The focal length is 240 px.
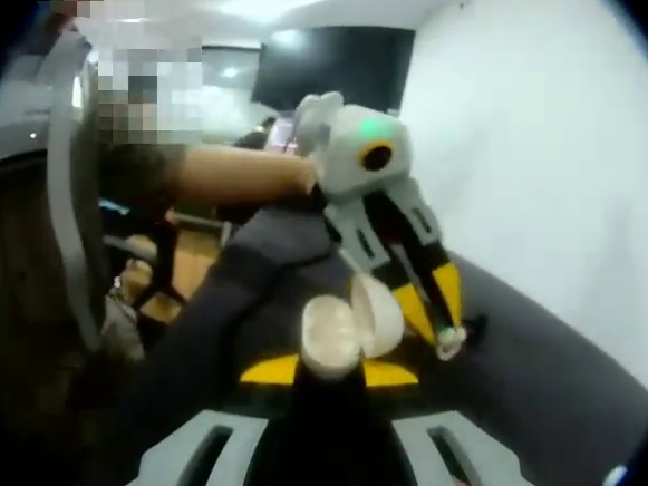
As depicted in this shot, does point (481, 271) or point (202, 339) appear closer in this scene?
point (202, 339)

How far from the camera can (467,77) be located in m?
0.745

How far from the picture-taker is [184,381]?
0.284 ft

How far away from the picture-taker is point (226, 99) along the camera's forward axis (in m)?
2.293

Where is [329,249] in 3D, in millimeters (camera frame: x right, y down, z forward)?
(9, 10, 394)

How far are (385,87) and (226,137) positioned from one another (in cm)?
236.0

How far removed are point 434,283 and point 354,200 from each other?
0.092 meters

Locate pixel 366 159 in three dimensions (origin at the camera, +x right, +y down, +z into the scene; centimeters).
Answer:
(2.9, -5.7, 15.4)

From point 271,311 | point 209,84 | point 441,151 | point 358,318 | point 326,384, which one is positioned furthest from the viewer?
point 209,84

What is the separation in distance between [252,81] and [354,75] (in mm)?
2352

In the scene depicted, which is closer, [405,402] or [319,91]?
[405,402]

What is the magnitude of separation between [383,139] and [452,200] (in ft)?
2.884

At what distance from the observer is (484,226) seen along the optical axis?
66.8 cm

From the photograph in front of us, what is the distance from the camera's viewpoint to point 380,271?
0.167 m

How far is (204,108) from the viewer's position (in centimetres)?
226.0

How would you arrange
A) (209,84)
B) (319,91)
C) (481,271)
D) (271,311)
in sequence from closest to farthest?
(271,311), (481,271), (319,91), (209,84)

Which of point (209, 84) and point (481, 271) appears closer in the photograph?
point (481, 271)

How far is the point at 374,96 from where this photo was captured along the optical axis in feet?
2.081

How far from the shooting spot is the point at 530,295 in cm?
44.1

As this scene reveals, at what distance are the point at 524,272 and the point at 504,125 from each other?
0.512m

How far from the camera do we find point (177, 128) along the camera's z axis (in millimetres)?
2230

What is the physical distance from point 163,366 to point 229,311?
0.072m

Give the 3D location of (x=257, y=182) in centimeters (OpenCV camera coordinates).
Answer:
(-8.8, -8.1, 29.7)
